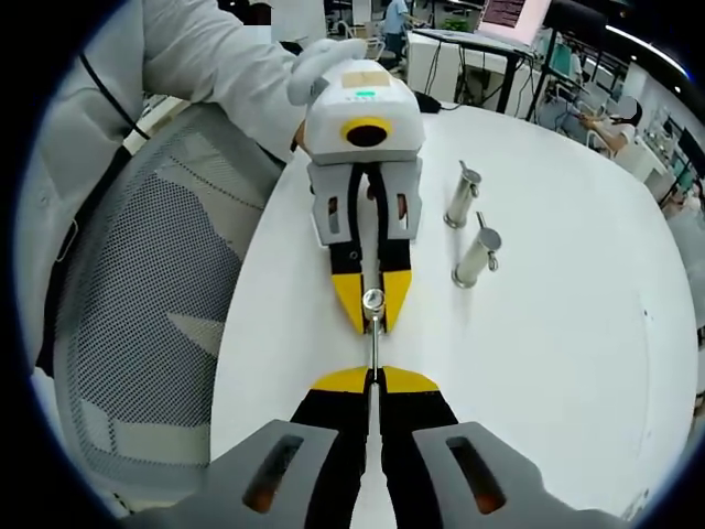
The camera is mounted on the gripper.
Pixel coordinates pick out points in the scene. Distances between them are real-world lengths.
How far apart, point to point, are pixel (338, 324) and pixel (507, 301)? The distance is about 6.2 inches.
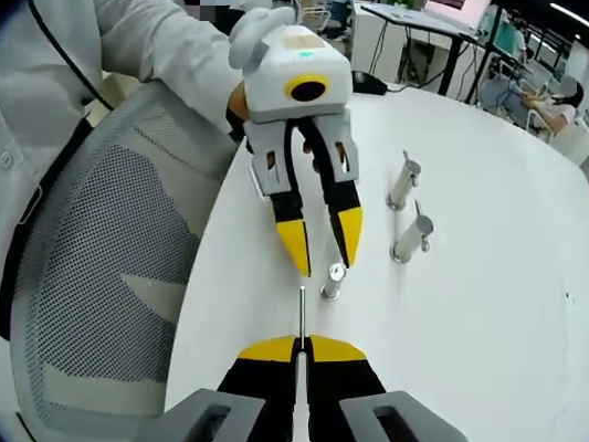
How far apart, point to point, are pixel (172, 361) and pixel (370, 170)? The distance is about 12.9 inches.
